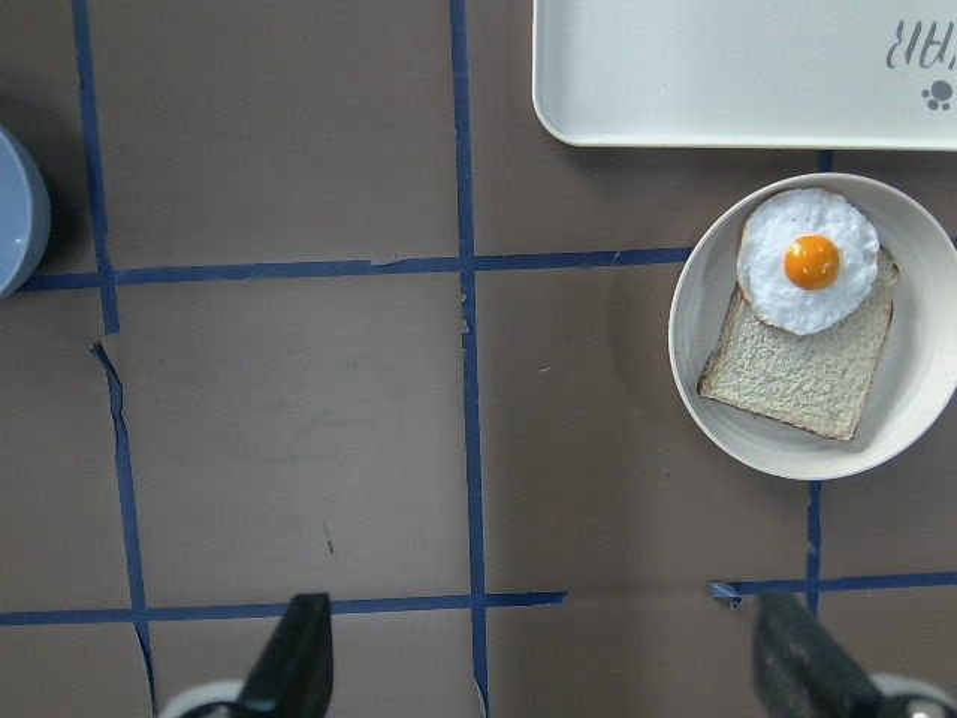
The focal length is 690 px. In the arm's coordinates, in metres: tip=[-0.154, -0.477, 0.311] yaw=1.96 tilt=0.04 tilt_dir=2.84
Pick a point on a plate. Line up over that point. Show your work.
Plate: pixel (915, 377)
Spot straight below the gripper: (492, 406)
Gap right in the picture ≈ 0.287 m
Gap up in the picture ≈ 0.016 m
Picture right, in the arm's axes = (cos(yaw), sin(yaw)) = (cos(1.96), sin(1.96)) = (-0.379, 0.925)
Picture up, in the arm's axes = (-sin(yaw), cos(yaw)) = (-0.925, -0.379)
Move = gap right · picture right + gap up · picture up = 0.287 · (-0.379, 0.925) + 0.016 · (-0.925, -0.379) = (-0.124, 0.259) m
Goal = tip + move = (-0.154, -0.477) + (-0.124, 0.259) = (-0.278, -0.218) m
Length of the move = √((-0.124)² + 0.259²) = 0.287 m
Lined up before the move (within 0.02 m)? 0.287 ≥ 0.02, so no
